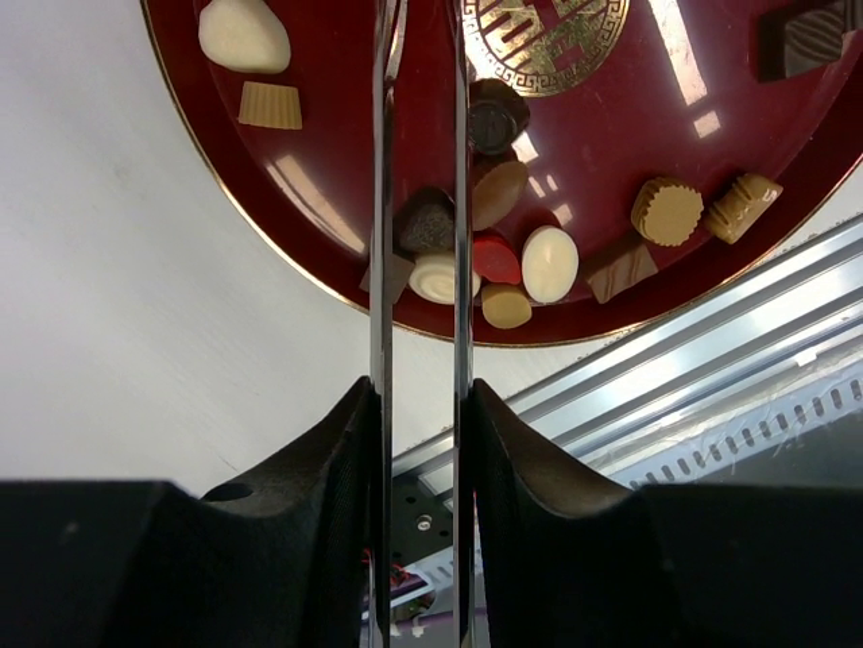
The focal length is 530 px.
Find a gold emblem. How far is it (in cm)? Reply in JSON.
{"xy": [544, 60], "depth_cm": 22.2}
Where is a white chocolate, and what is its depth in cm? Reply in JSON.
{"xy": [549, 257], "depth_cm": 24.9}
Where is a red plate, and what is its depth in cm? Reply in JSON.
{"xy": [666, 100], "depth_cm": 23.1}
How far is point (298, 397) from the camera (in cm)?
31.4
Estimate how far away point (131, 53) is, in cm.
21.9
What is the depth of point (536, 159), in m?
0.243
